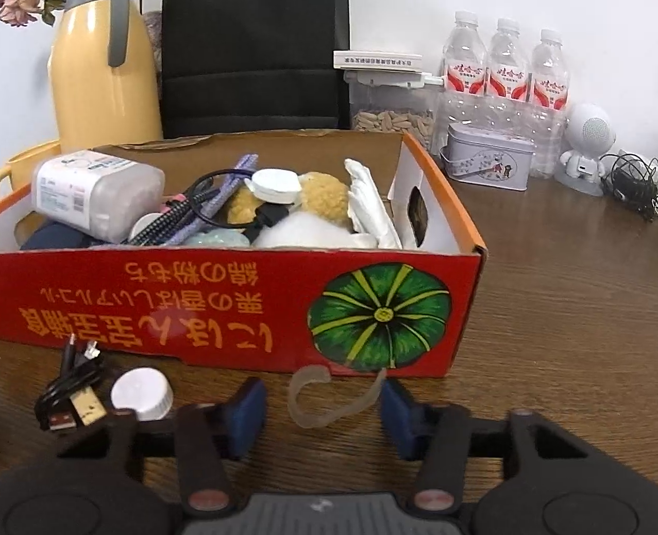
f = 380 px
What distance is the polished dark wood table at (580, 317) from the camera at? Maybe 21.9 centimeters.
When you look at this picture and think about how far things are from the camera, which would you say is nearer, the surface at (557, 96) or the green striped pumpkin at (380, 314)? I'd say the green striped pumpkin at (380, 314).
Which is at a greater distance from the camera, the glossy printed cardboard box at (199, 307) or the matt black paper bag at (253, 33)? The more distant is the matt black paper bag.
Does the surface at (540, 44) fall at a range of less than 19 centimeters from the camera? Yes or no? No
